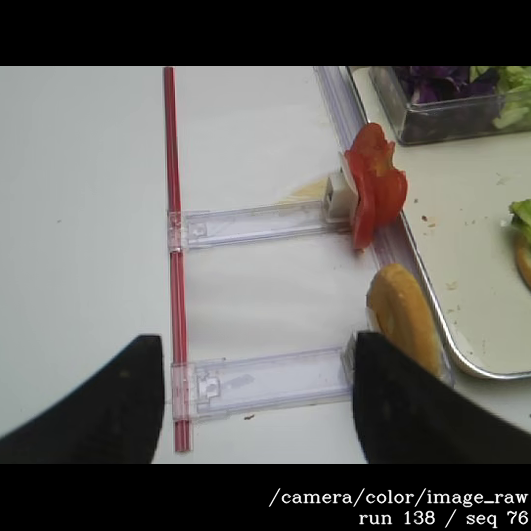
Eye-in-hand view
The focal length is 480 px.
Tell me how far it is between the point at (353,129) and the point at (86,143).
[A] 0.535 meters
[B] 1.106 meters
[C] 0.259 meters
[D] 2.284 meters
C
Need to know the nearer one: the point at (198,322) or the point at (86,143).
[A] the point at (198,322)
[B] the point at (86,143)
A
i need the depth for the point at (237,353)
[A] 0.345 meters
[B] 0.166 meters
A
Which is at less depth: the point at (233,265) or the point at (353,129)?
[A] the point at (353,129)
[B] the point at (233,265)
B
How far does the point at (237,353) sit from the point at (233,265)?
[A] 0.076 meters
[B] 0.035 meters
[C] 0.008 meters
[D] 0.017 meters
A
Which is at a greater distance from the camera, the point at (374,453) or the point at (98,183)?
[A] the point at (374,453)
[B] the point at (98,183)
B
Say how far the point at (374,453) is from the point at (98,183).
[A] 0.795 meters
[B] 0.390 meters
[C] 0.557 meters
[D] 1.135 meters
B
